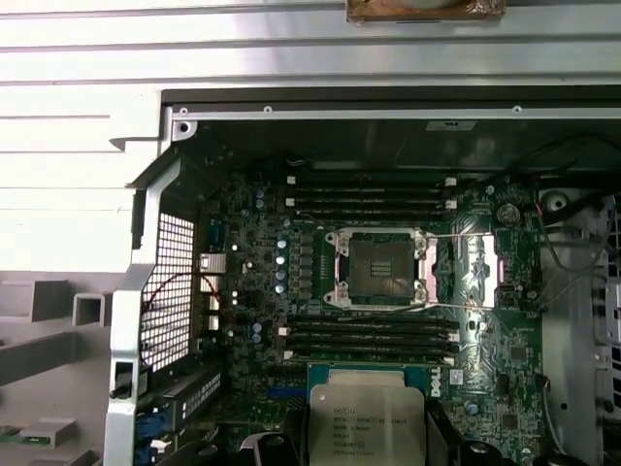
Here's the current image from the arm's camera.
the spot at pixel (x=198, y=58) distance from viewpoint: 41 centimetres
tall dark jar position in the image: no tall dark jar in view
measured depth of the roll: not found
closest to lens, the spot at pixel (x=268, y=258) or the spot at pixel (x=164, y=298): the spot at pixel (x=164, y=298)
